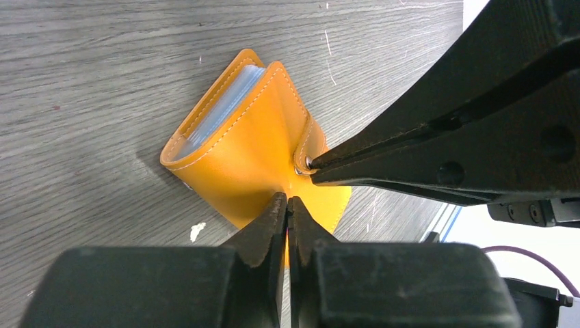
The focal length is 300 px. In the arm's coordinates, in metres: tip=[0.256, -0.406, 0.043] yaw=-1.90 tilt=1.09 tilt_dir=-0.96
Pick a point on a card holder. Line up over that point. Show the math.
Card holder: at (244, 164)
Spot straight below the gripper: (249, 195)
Gap right in the picture: about -0.027 m
Gap up in the picture: about 0.020 m
Picture right, in the arm's axes = (cos(yaw), sin(yaw)) = (cos(-1.90), sin(-1.90)) = (-0.323, -0.946)
Picture up, in the arm's axes = (-sin(yaw), cos(yaw)) = (0.946, -0.323)
Move = gap right * picture right + gap up * picture up = -0.027 * (-0.323, -0.946) + 0.020 * (0.946, -0.323) = (0.028, 0.019) m
New position = tip + move = (0.256, -0.406) + (0.028, 0.019) = (0.284, -0.387) m
Distance to move = sqrt(0.028^2 + 0.019^2) = 0.034 m
Lined up before the move (within 0.02 m)? 0.034 >= 0.02, so no
